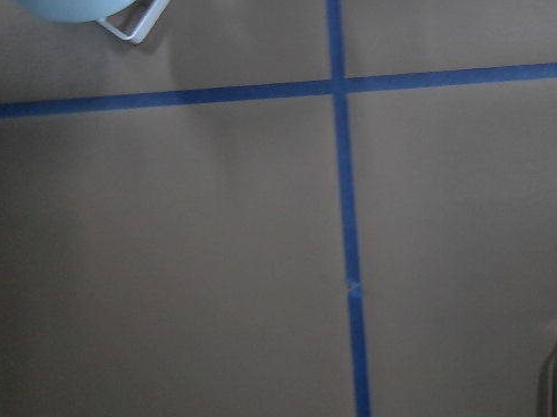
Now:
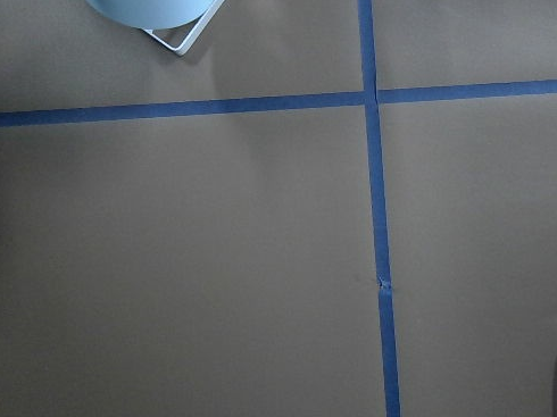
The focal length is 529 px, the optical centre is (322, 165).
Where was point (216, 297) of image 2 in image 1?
[178, 297]
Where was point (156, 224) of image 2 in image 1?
[115, 222]
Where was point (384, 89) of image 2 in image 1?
[353, 77]
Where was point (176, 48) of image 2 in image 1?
[129, 36]
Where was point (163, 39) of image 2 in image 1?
[117, 27]
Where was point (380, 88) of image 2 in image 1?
[348, 75]
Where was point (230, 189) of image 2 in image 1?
[190, 185]
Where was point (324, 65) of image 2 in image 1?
[288, 51]
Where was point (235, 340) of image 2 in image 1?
[198, 342]
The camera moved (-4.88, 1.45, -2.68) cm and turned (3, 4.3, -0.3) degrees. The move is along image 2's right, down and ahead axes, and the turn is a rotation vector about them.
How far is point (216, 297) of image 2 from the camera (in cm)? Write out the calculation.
Match in image 1: (178, 297)
Lens distortion: small
Corrected for the turn = (178, 297) rotated by (-3, -4.3, 0.3) degrees = (131, 330)
Parallax in x = 131 - 216 = -85 px
Pixels from centre = 131 - 322 = -191 px
Depth = (focal length * move right - pixels from centre * move ahead) / parallax = (529 * (-4.88) - (-191) * (-2.68)) / (-85) = (-2581.52 - 511.88) / (-85) = -3093.4 / (-85) = 36.4 cm
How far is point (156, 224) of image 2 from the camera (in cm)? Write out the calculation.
Match in image 1: (115, 222)
Lens distortion: small
Corrected for the turn = (115, 222) rotated by (-3, -4.3, 0.3) degrees = (66, 251)
Parallax in x = 66 - 156 = -90 px
Pixels from centre = 66 - 322 = -256 px
Depth = (focal length * move right - pixels from centre * move ahead) / parallax = (529 * (-4.88) - (-256) * (-2.68)) / (-90) = (-2581.52 - 686.08) / (-90) = -3267.6 / (-90) = 36.3 cm
